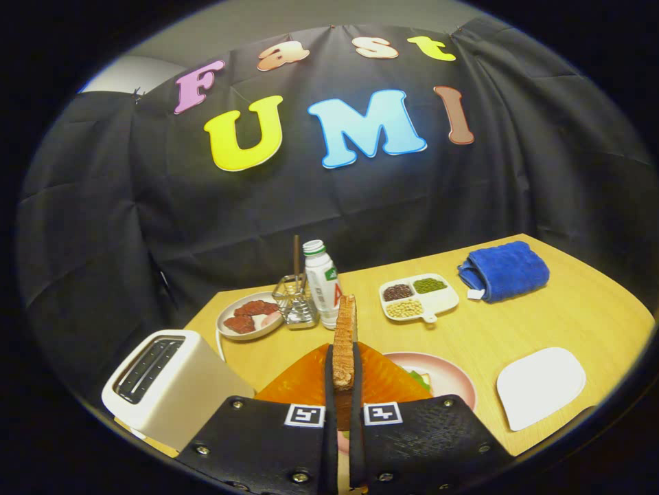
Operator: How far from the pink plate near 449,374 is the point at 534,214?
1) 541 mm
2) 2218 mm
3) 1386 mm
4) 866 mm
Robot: 4)
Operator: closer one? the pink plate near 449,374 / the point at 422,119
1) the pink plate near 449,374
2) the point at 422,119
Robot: 1)
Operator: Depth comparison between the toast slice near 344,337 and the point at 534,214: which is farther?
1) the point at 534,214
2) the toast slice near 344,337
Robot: 1)
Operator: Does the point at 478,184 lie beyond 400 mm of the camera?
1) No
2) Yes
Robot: 2)
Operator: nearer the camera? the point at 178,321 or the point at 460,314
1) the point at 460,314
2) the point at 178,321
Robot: 1)
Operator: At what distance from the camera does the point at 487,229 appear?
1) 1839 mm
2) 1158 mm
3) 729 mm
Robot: 3)
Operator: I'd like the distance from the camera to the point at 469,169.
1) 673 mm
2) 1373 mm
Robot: 1)
